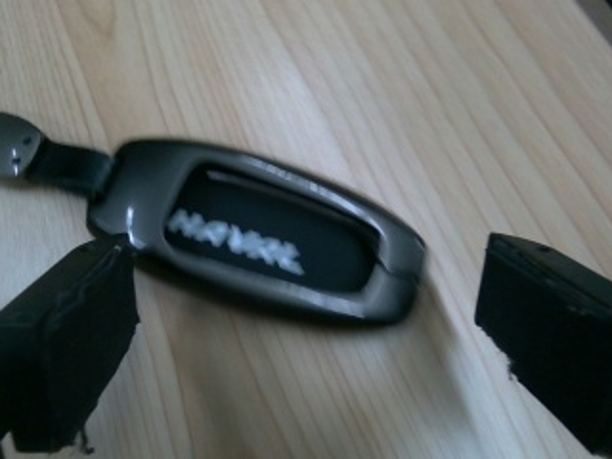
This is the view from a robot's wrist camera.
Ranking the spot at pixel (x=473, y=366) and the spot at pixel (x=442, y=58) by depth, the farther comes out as the spot at pixel (x=442, y=58).
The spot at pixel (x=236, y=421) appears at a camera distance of 10.8 centimetres.
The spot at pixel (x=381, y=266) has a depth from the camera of 11.7 centimetres.
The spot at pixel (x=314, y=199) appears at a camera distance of 12.0 centimetres.
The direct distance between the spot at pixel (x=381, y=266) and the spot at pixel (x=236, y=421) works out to 5.7 centimetres.
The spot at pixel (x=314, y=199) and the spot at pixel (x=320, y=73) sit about 4.7 centimetres from each other.
